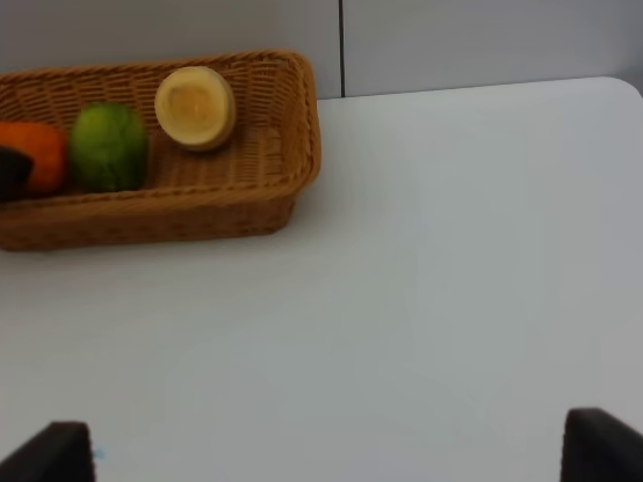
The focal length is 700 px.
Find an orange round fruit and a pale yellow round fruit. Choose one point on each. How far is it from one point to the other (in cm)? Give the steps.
Orange round fruit: pixel (29, 151), depth ~ 52.1 cm
Pale yellow round fruit: pixel (196, 107), depth ~ 57.0 cm
Offset across the image ~ 12.4 cm
Depth offset = 57.0 - 52.1 = 4.9 cm
Straight-line distance = sqrt(offset across the image**2 + depth offset**2) = sqrt(12.4**2 + 4.9**2) = 13.3 cm
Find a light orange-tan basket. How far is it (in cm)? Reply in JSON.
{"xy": [282, 165], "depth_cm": 58.9}
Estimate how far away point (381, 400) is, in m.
0.437
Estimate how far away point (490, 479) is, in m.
0.395
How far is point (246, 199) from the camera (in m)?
0.482
